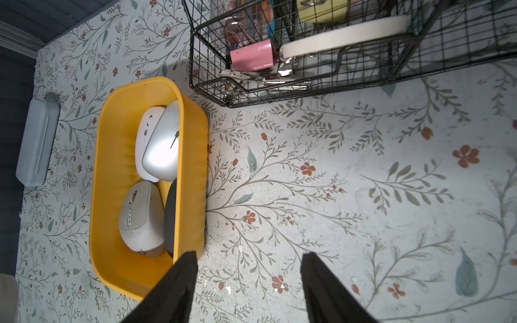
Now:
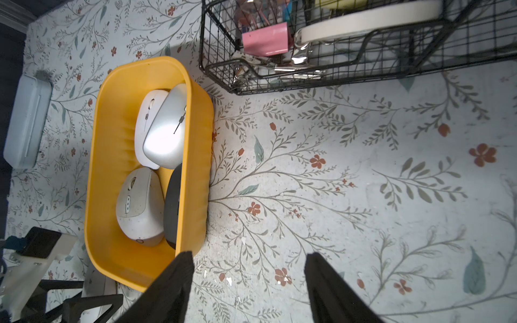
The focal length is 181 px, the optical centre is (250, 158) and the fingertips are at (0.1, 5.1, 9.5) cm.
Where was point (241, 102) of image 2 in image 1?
[233, 114]
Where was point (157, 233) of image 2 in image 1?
[158, 245]
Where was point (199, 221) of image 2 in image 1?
[197, 231]
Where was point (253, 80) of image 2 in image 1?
[242, 94]
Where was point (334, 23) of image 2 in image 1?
[309, 41]
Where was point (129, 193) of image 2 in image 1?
[131, 207]
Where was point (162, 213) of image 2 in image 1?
[162, 224]
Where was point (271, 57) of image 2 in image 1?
[259, 71]
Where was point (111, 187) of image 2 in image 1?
[113, 201]
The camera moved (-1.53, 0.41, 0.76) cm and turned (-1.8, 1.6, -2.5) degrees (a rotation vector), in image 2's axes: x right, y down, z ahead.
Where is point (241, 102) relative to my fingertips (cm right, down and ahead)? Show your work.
Match in image 1: (233, 114)
Lens distortion: small
Without the rotation = (233, 114) rotated by (1.8, -1.6, 2.5) degrees = (230, 107)
Shift in x = 230 - 241 = -11 px
Pixels from centre = 230 - 250 = -20 px
Depth = (focal length × move right - pixels from centre × move ahead) / shift = (181 × (-1.53) - (-20) × 0.76) / (-11) = (-276.93 - (-15.2)) / (-11) = -261.73 / (-11) = 23.8 cm
Right of the camera ≈ -1.2 cm
Down from the camera ≈ -6.8 cm
From the fingertips = (right, down, depth) - fingertips = (-1.2, -6.8, 23.8) - (0.1, 5.1, 9.5) = (-1.3, -11.9, 14.3) cm
If I closed now, would that point be between the fingertips? no
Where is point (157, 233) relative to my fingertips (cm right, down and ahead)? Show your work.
Match in image 1: (158, 245)
Lens distortion: small
Without the rotation = (158, 245) rotated by (1.8, -1.6, 2.5) degrees = (149, 235)
Shift in x = 149 - 157 = -8 px, too small to triangulate
Depth by eye ≈ 26.0 cm
Right of the camera ≈ -13.4 cm
Down from the camera ≈ 10.1 cm
From the fingertips = (right, down, depth) - fingertips = (-13.4, 10.1, 26.0) - (0.1, 5.1, 9.5) = (-13.5, 5.0, 16.5) cm
If I closed now, would that point be between the fingertips? no
